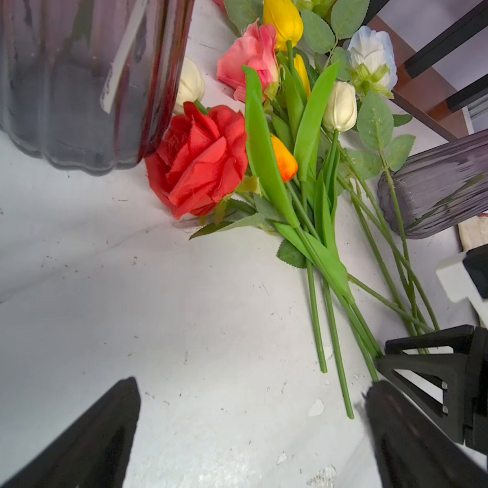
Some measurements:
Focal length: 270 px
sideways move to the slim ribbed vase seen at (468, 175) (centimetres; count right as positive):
22.5
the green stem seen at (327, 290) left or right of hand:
right
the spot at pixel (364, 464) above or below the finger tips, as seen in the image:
below
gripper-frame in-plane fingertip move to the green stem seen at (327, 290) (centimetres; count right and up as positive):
6.7, -7.0
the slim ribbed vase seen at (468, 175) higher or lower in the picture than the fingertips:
higher
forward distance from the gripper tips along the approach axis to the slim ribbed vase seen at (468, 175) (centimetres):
22.7
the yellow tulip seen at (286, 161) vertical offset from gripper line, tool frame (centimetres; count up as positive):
4.0
